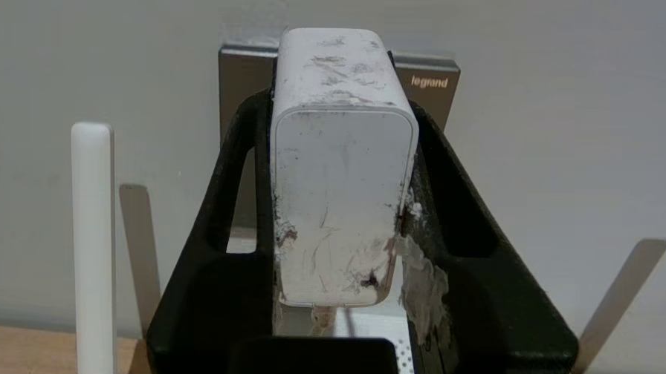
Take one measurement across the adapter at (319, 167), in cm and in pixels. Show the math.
Physical span ≈ 3.0 cm
Opposite edges: (270, 166), (412, 169)
Span in the image = √((412 − 270)² + (169 − 166)²) = 142 px
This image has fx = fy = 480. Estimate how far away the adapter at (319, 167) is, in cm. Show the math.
Depth = focal length × physical span ÷ span in the image = 480 × 3.0 ÷ 142 = 10.1 cm
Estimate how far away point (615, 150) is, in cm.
21.9
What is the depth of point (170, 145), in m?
0.223
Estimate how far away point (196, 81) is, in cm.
20.3
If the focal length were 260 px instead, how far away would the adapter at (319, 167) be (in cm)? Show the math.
Depth = focal length × physical span ÷ span in the image = 260 × 3.0 ÷ 142 = 5.5 cm
